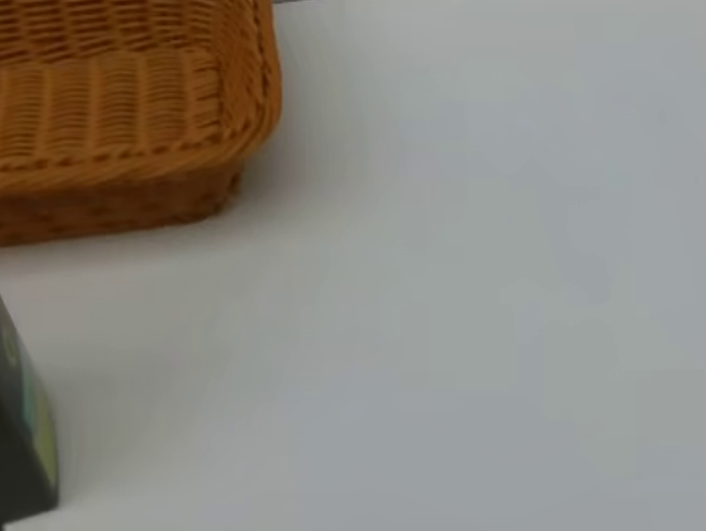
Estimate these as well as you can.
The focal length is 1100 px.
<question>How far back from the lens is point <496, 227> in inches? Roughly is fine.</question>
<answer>around 21 inches</answer>
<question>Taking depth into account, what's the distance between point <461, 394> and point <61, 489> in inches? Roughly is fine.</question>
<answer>around 7 inches</answer>
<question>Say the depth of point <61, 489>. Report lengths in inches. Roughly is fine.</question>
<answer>around 18 inches</answer>
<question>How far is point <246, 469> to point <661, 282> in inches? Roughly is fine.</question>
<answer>around 8 inches</answer>
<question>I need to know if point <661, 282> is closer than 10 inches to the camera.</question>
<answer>no</answer>
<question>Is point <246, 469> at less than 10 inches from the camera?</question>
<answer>no</answer>
